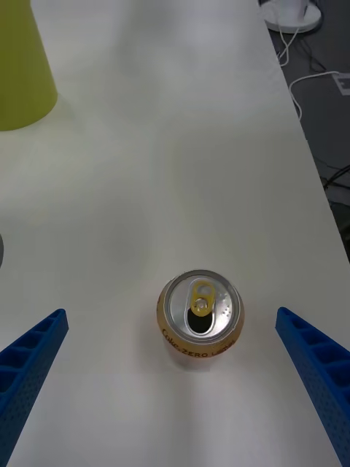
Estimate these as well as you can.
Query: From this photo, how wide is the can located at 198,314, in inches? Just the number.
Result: 2.4
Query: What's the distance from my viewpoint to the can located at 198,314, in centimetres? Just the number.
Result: 20.2
